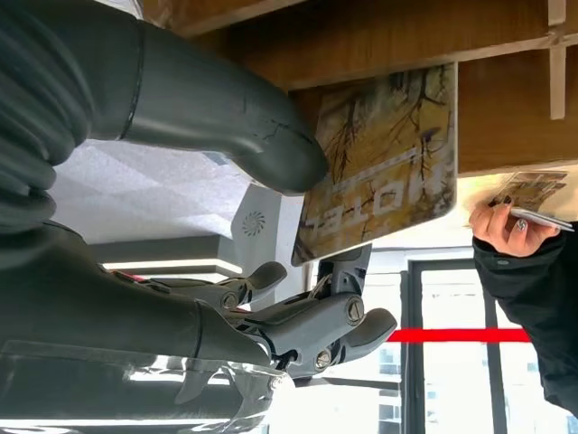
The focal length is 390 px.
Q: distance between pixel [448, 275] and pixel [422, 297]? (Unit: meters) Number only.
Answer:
0.38
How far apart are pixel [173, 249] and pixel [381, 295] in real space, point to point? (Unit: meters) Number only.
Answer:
2.32
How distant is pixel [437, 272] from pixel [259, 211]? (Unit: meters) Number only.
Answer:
3.22
